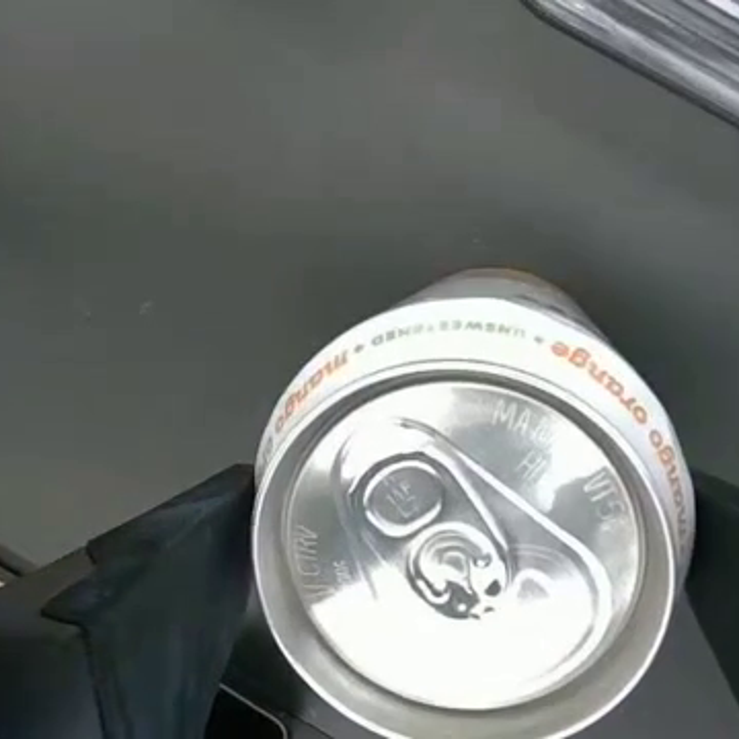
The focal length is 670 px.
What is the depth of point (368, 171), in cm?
19.3
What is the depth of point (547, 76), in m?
0.180
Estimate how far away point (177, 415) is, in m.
0.220
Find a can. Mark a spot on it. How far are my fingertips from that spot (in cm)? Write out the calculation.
Where the fingertips would meet: at (469, 485), depth: about 10.9 cm
Can: at (473, 520), depth: about 9.0 cm
Forward = object depth - fingertip depth = 9.0 - 10.9 = -1.9 cm
Right of the fingertips: about -0.1 cm
Down from the fingertips: about 0.2 cm
Straight-line distance = sqrt(forward^2 + right^2 + down^2) = sqrt((-1.9)^2 + (-0.1)^2 + 0.2^2) = 1.9 cm
